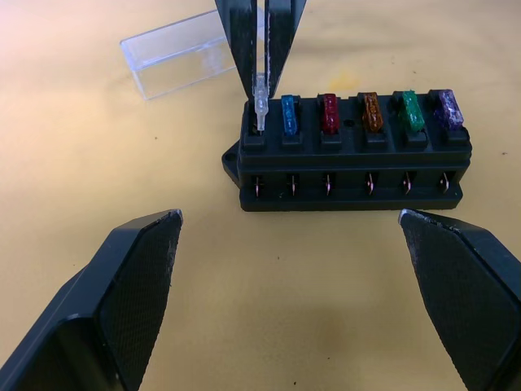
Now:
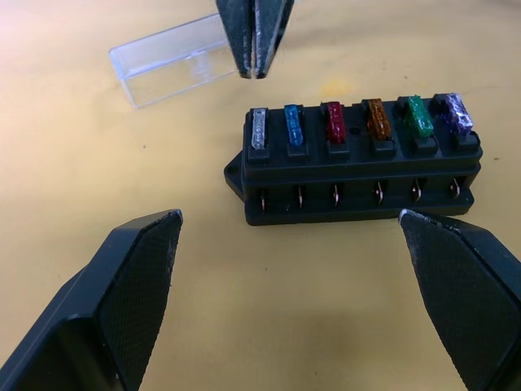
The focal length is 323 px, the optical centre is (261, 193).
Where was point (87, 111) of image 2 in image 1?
[99, 102]
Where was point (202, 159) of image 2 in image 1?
[212, 150]
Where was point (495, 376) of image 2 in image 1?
on the gripper
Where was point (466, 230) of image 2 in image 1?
on the gripper
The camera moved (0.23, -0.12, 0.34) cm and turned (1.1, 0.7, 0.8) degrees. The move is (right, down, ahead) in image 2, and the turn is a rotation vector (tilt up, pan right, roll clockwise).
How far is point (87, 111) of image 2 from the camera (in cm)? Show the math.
Same point in image 1: (99, 102)
Lens distortion: small
With the camera's turn undone = (99, 102) rotated by (-1.1, -0.7, -0.8) degrees = (94, 110)
Disparity in x = 94 - 87 = 7 px, too small to triangulate
Estimated depth ~ 19.0 cm
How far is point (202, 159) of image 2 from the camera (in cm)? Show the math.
Same point in image 1: (212, 150)
Lens distortion: small
With the camera's turn undone = (212, 150) rotated by (-1.1, -0.7, -0.8) degrees = (208, 157)
Disparity in x = 208 - 202 = 6 px, too small to triangulate
Estimated depth ~ 16.4 cm
